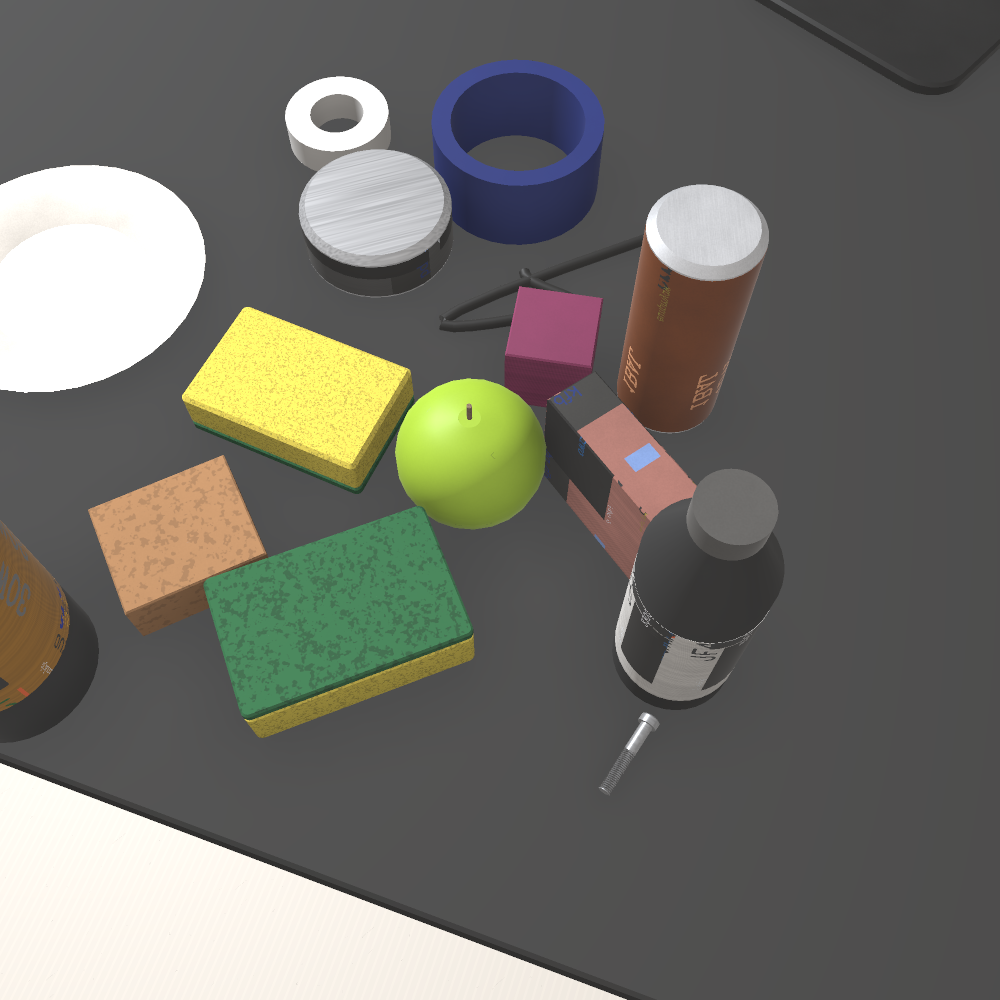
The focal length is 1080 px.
From the bolt at [629, 751] to the sponge at [339, 621] it is 143 mm.
The sponge at [339, 621] has a depth from the camera of 482 mm.
The estimated depth of the bolt at [629, 751] from the camera is 485 mm.
Seen from the camera, the point at [709, 626] lies at a depth of 405 mm.
The segment joining the point at [769, 178] and the point at [457, 330] has a length of 219 mm.
From where the picture was taken, the point at [467, 223] is about 625 mm away.
The estimated distance from the point at [455, 216] to the point at [494, 877] is 367 mm.
